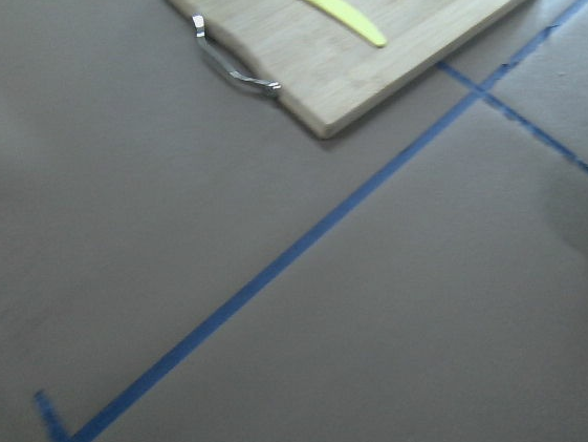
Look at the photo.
true distance the surface at 122,266 to the surface at 438,298 ... 21.3 centimetres.
closer one (the surface at 60,108, the surface at 562,308) ... The surface at 562,308.
which farther the surface at 438,298 vs the surface at 457,134 ... The surface at 457,134.
the surface at 575,30 range from camera ... 49.1 centimetres.
distance from camera to the surface at 56,154 ... 36.6 centimetres.
the surface at 122,266 depth value ... 32.5 centimetres.
line length the surface at 60,108 to the surface at 562,308 ... 40.3 centimetres.
